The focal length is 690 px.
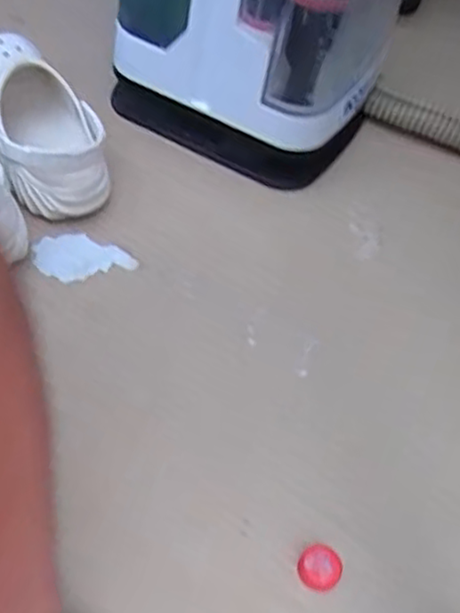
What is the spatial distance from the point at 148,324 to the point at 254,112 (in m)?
0.22

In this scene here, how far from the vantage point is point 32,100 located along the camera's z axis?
651mm

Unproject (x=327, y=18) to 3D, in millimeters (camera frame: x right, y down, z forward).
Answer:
(76, -225, 554)

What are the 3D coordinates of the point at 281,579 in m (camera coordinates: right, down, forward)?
(0.036, 0.190, 0.476)

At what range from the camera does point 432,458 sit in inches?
21.31

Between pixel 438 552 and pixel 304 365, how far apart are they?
6.98 inches

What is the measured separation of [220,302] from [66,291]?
13.5 centimetres

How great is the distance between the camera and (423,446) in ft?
1.80

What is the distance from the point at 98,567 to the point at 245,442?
14.5cm

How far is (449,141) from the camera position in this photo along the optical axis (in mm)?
747

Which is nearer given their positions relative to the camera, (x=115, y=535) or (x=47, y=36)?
(x=115, y=535)

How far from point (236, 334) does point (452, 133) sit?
33.6cm

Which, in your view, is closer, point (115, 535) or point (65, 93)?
point (115, 535)

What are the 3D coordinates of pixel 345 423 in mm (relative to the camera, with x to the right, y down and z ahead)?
(93, 95, 557)

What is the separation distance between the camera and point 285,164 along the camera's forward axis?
67.4 centimetres

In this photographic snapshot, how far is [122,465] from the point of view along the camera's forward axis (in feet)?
1.64

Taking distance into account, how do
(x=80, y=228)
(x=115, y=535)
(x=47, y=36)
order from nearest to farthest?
(x=115, y=535) < (x=80, y=228) < (x=47, y=36)

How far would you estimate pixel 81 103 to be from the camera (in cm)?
64.7

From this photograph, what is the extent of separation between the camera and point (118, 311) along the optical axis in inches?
23.37

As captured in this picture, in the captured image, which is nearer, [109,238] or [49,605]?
[49,605]

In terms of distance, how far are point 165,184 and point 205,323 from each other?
15.5cm

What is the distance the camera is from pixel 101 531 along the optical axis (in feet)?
1.54

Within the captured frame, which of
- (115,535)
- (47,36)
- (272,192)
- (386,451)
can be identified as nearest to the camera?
(115,535)
